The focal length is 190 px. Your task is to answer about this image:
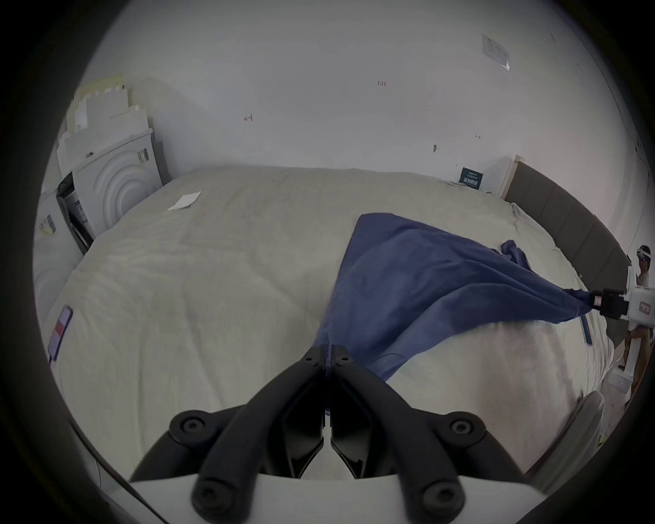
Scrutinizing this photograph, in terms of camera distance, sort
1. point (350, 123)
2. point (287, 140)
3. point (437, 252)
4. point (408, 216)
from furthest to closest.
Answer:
point (287, 140)
point (350, 123)
point (408, 216)
point (437, 252)

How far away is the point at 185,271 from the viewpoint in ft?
1.038

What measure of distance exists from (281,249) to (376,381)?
0.342 metres

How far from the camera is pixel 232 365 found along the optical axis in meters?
0.213

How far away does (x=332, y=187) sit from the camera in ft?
2.169

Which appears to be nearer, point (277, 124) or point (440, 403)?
point (440, 403)

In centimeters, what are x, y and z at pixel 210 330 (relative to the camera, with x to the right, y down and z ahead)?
(-17.5, 10.1, 24.5)

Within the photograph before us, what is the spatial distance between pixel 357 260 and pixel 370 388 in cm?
29.9

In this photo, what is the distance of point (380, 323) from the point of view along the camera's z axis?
0.267 metres

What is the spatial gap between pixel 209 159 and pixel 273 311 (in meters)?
1.072

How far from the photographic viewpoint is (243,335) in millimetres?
247

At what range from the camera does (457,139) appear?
757 mm

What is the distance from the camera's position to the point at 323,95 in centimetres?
67.7

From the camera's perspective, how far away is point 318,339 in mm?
251

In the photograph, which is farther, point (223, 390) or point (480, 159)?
point (480, 159)

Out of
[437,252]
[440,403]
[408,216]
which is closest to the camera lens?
[440,403]

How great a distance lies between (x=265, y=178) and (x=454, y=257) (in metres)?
0.716

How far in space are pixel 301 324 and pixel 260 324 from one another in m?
0.061

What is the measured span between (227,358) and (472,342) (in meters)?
0.385

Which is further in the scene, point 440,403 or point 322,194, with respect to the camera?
point 322,194

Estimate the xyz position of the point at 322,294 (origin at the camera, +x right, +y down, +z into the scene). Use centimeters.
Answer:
(-0.8, 5.2, 31.1)

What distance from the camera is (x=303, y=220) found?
1.540 ft

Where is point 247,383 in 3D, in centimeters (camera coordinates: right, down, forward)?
(-10.1, 15.3, 20.0)
